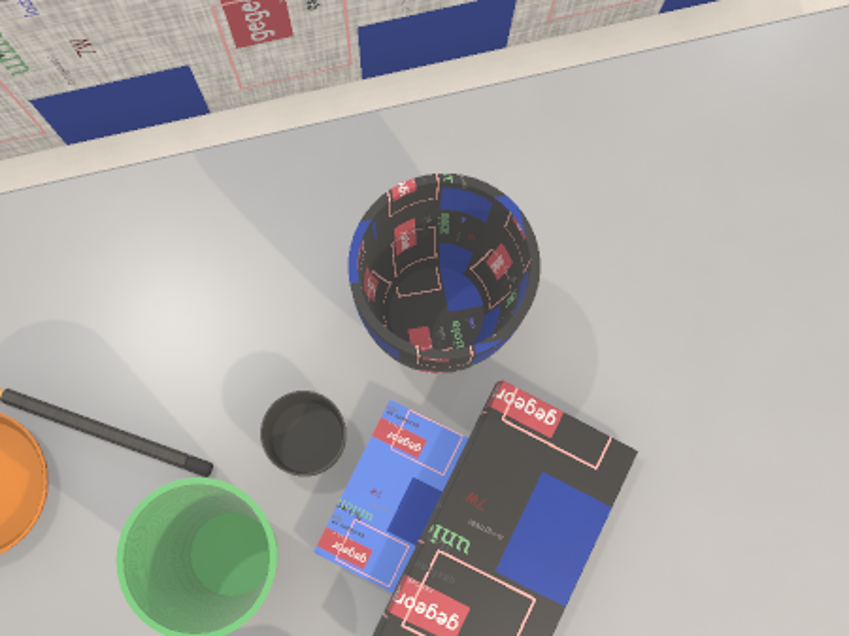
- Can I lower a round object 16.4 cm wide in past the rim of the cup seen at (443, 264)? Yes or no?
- no
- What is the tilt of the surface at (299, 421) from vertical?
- 90°
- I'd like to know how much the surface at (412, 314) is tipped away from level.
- 0°
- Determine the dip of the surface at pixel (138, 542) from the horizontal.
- 83°
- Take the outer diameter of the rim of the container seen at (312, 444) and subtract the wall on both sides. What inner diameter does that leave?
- 4.2 cm
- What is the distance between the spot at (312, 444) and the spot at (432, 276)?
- 11.3 cm
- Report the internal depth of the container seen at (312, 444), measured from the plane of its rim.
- 2.4 cm
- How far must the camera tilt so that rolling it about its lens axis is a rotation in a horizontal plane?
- 13°
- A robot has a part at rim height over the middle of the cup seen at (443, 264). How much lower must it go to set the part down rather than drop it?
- 9.4 cm
